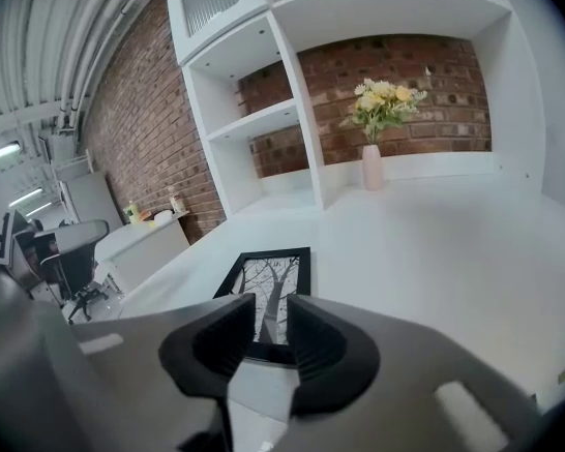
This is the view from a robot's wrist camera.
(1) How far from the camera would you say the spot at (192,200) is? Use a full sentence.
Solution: Relative to the camera, the spot at (192,200) sits at a depth of 35.0 inches.
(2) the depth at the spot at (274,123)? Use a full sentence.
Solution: The distance between the lens and the spot at (274,123) is 15.0 inches.
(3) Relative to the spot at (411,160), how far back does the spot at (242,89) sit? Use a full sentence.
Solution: The spot at (242,89) is farther from the camera than the spot at (411,160) by 4.0 inches.
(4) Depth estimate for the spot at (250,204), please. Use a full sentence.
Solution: In this image, the depth of the spot at (250,204) is roughly 20.5 inches.
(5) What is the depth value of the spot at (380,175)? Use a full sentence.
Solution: In this image, the depth of the spot at (380,175) is roughly 15.2 inches.
